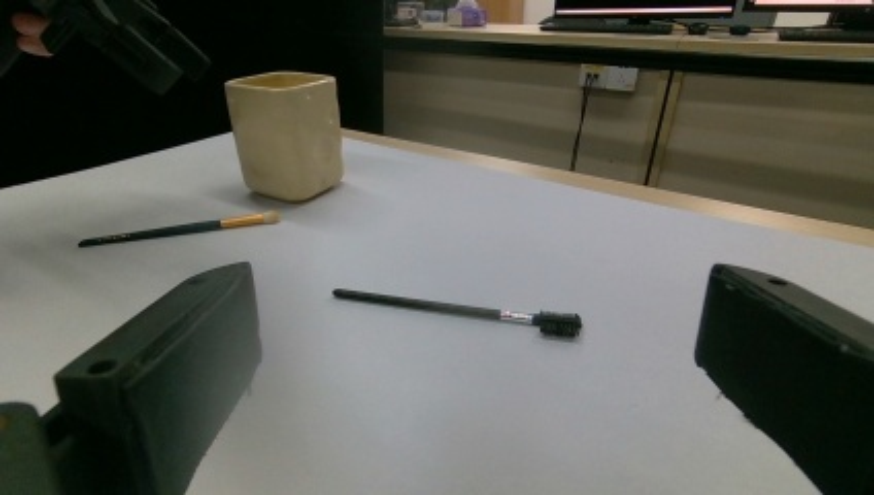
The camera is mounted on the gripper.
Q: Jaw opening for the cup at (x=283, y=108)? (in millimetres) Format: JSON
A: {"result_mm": 99}
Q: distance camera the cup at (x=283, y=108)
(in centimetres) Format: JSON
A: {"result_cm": 39.0}
